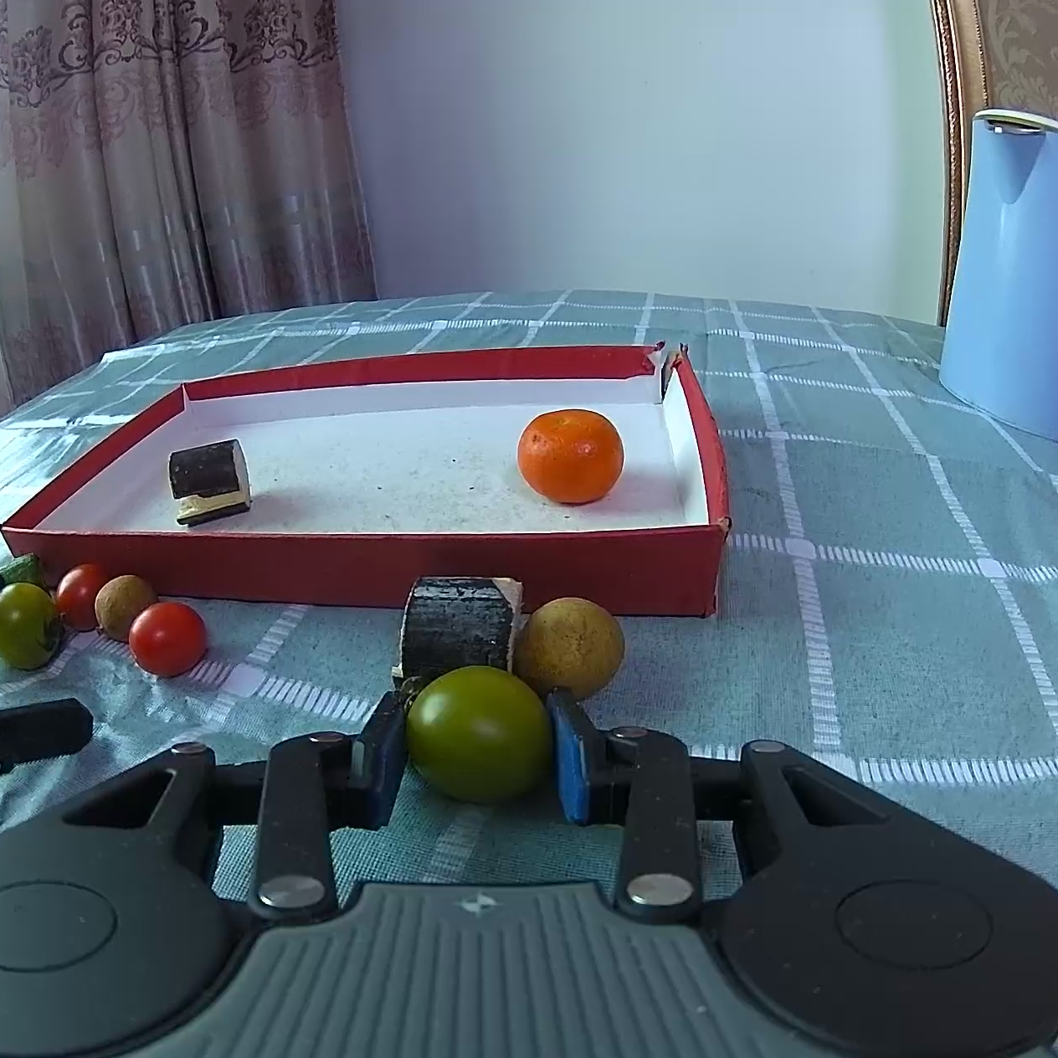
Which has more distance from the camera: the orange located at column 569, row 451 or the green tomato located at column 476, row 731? That's the orange.
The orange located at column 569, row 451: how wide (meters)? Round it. The orange located at column 569, row 451: about 0.04 m.
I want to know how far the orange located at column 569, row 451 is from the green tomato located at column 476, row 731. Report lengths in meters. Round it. Estimated: 0.15 m.
